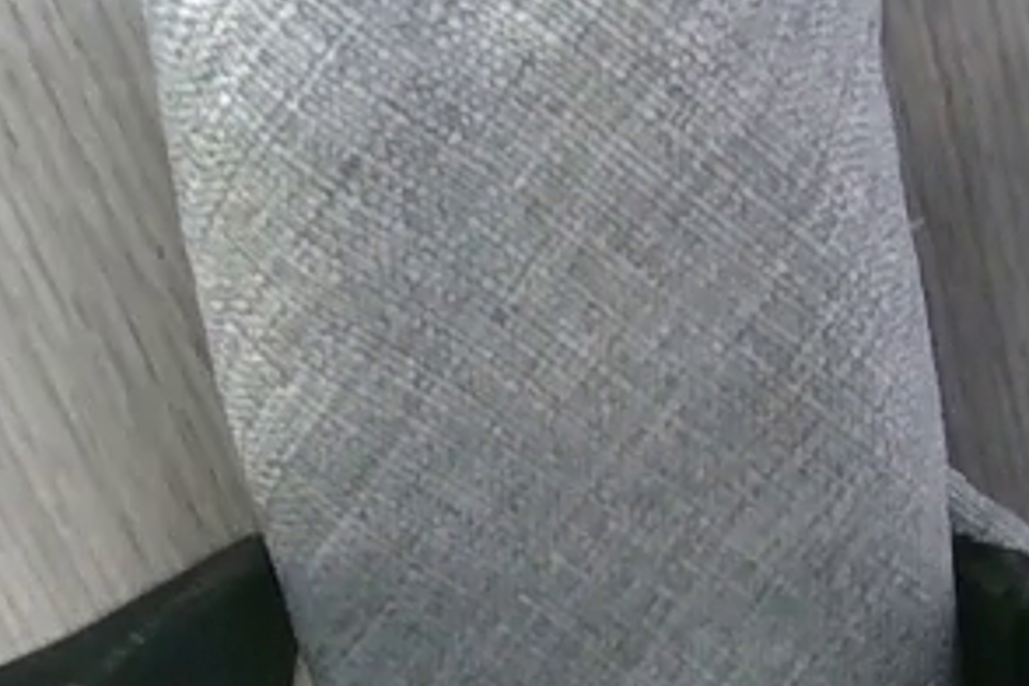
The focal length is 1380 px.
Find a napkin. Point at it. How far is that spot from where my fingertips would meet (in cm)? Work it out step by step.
Where the fingertips would meet: pixel (623, 577), depth ≈ 14.9 cm
Napkin: pixel (544, 274), depth ≈ 11.5 cm
Ahead = object depth - fingertip depth = 11.5 - 14.9 = -3.4 cm
Right of the fingertips ≈ -0.6 cm
Down from the fingertips ≈ -2.9 cm
Straight-line distance = √(ahead² + right² + down²) = √((-3.4)² + (-0.6)² + (-2.9)²) = 4.5 cm
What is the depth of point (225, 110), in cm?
11.3
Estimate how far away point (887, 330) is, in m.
0.122
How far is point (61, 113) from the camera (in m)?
0.134
